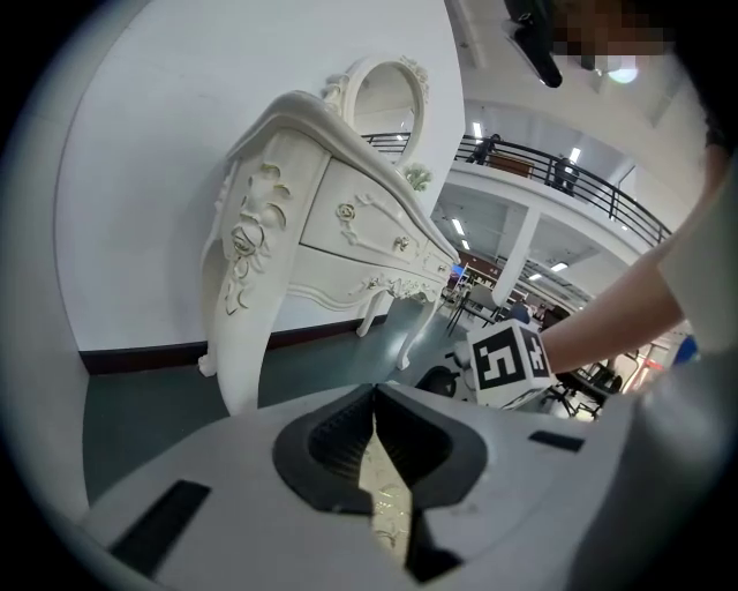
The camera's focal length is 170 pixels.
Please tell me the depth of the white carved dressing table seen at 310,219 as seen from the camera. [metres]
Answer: 0.212 m
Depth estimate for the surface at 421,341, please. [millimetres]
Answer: 1717 mm
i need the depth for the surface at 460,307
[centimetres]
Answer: 221.5 cm
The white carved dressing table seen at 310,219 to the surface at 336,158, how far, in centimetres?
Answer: 8.8 cm
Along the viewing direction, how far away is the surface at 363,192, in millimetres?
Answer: 225 mm
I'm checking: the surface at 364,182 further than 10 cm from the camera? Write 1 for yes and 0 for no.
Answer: 1
